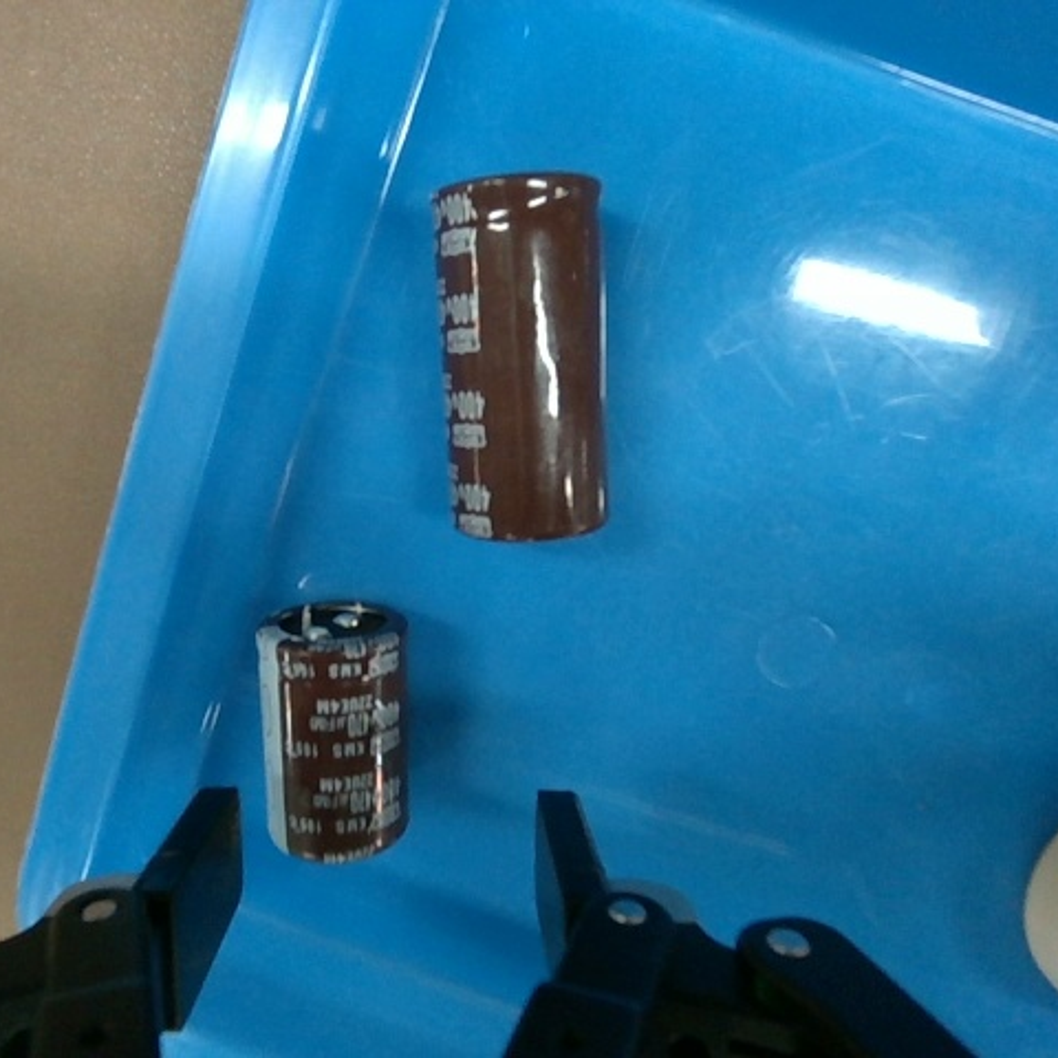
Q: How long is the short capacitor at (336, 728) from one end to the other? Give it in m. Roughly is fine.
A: About 0.05m, I think.
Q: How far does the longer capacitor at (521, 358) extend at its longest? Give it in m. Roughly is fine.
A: Roughly 0.06m at its longest.
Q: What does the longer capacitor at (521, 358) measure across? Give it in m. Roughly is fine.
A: Maybe 0.03m.
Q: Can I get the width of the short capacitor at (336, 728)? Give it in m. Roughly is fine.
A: The short capacitor at (336, 728): about 0.03m.
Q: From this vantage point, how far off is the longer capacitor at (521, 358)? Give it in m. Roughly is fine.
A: That's 0.14m.
